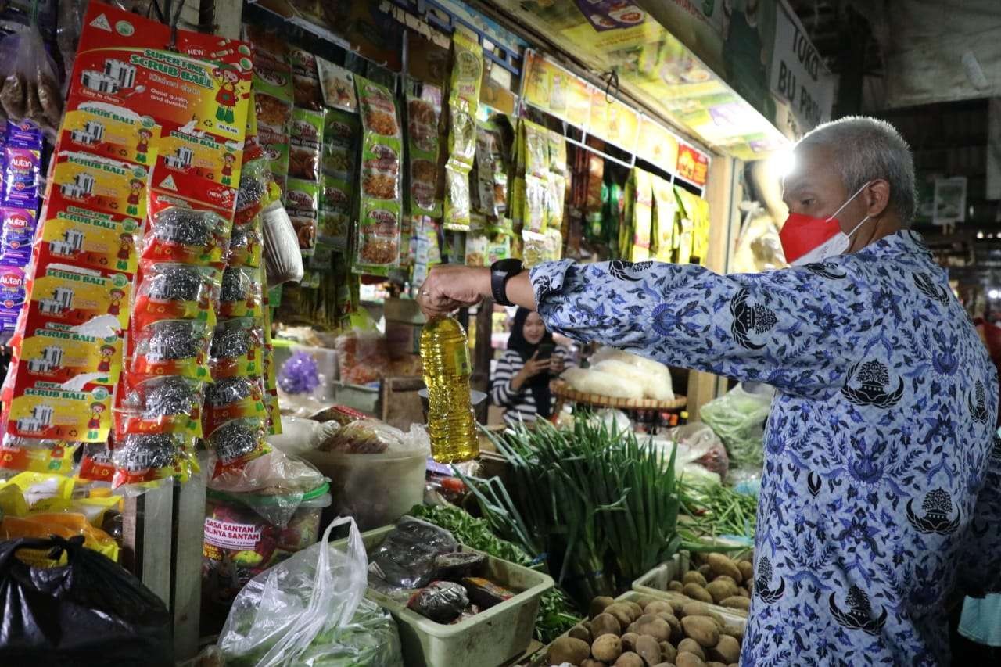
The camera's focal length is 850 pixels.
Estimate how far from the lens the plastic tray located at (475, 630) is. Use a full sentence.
From the lens, the plastic tray located at (475, 630) is about 1.43 metres away.
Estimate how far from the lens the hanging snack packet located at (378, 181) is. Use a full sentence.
From the lens, the hanging snack packet located at (378, 181) is about 1.79 metres away.
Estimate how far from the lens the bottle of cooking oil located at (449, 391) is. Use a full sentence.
From the lens, the bottle of cooking oil located at (449, 391) is about 1.53 metres away.
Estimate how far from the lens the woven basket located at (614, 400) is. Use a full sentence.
From the lens, the woven basket located at (614, 400) is about 2.69 metres away.
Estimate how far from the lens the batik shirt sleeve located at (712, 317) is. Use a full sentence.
From the lens, the batik shirt sleeve located at (712, 317) is about 1.12 metres away.
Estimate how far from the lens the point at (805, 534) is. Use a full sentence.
From the lens, the point at (805, 534) is about 1.22 metres away.
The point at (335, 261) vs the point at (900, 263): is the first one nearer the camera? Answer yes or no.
no
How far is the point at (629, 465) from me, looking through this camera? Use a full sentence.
Measured from the camera, the point at (629, 465) is 2.01 metres away.
